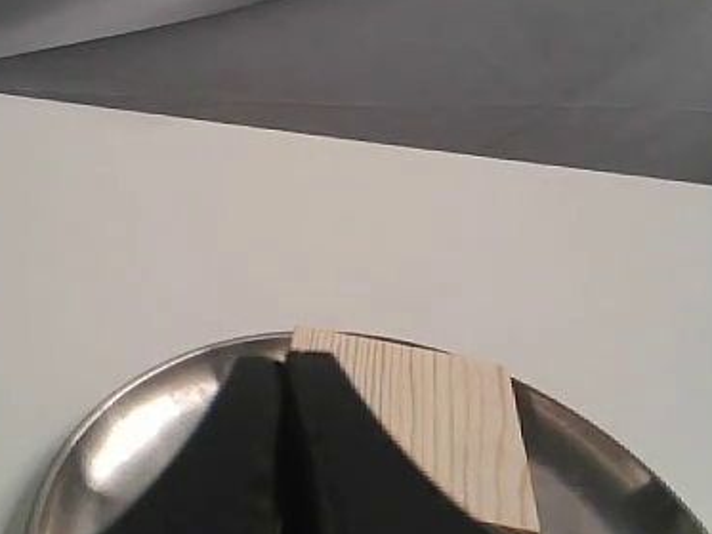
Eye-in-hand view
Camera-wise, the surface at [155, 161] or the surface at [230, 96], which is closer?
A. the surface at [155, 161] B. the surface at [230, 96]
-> A.
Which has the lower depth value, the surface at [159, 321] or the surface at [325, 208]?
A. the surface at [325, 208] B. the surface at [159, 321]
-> B.
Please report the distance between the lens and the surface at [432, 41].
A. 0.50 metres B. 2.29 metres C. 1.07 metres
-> C.
